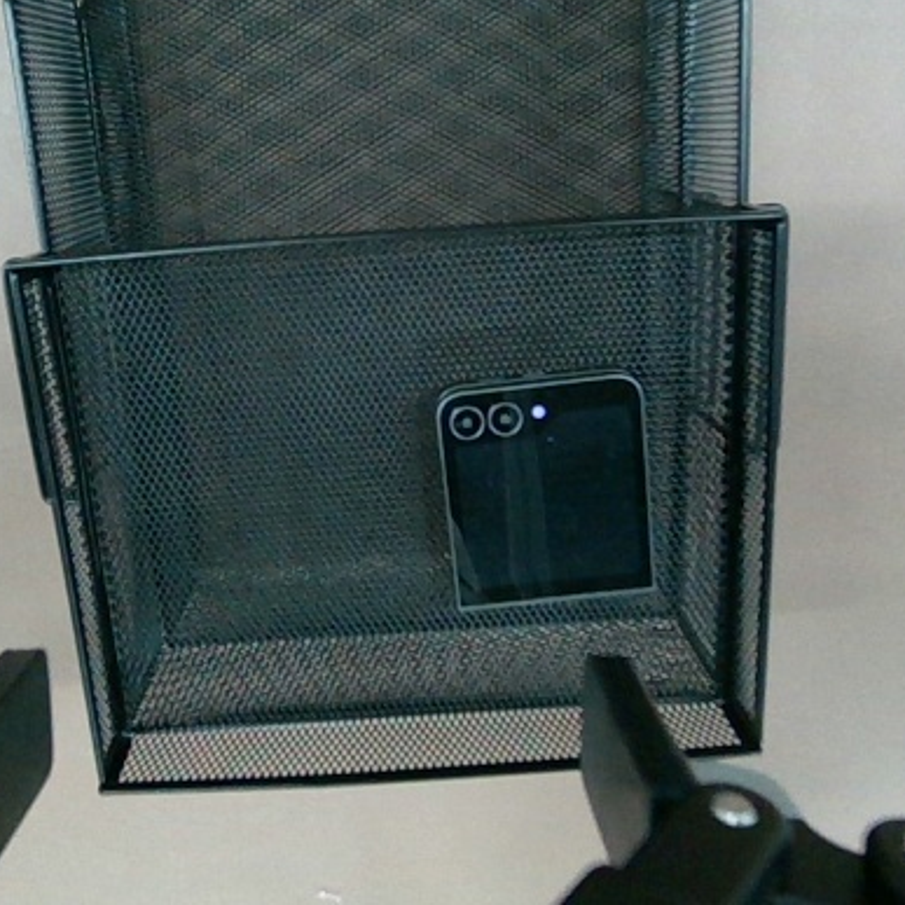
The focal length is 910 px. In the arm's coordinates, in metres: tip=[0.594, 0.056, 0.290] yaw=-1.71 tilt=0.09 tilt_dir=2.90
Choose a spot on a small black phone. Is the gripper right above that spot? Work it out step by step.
Small black phone: pixel (543, 454)
Going straight down, the gripper lands at: (362, 349)
Gap right in the image ~ 0.067 m
Gap up in the image ~ -0.009 m
Image right, in the arm's axes = (cos(yaw), sin(yaw)) = (cos(-1.71), sin(-1.71)) = (-0.139, -0.990)
Image up, in the arm's axes = (-sin(yaw), cos(yaw)) = (0.990, -0.139)
Move = gap right * image right + gap up * image up = 0.067 * (-0.139, -0.990) + (-0.009) * (0.990, -0.139) = (-0.018, -0.065) m
Goal = tip + move = (0.594, 0.056) + (-0.018, -0.065) = (0.576, -0.009) m
Distance to move = sqrt((-0.018)**2 + (-0.065)**2) = 0.067 m
Lined up (within 0.02 m)? 0.067 >= 0.02, so no
